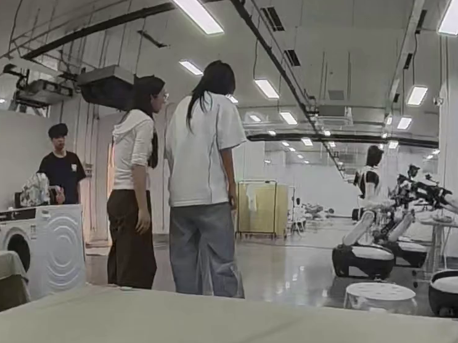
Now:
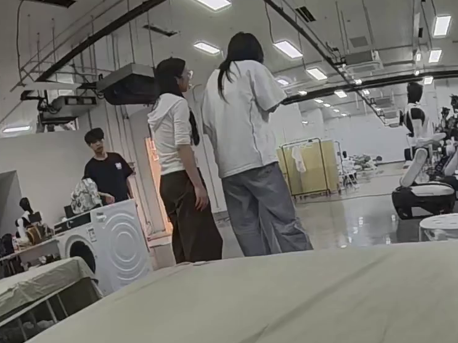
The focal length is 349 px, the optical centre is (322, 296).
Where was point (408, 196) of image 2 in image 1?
[347, 255]
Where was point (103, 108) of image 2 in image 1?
[77, 102]
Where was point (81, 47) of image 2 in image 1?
[73, 36]
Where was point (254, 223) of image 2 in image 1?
[192, 256]
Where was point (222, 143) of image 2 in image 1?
[176, 172]
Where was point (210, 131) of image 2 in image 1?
[169, 157]
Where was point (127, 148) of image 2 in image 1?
[89, 149]
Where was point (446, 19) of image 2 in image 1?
[423, 90]
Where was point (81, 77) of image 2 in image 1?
[65, 65]
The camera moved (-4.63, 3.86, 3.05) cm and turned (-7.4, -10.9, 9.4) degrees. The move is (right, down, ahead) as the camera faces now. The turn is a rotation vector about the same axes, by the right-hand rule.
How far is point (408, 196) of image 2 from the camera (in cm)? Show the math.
Match in image 1: (347, 255)
Lens distortion: small
With the camera's turn undone = (347, 255) rotated by (7.4, 10.9, -9.4) degrees = (405, 197)
Shift in x = 405 - 408 = -3 px, too small to triangulate
Depth: about 364.6 cm
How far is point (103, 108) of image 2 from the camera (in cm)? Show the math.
Match in image 1: (77, 102)
Lens distortion: too large to triangulate
Depth: about 619.1 cm
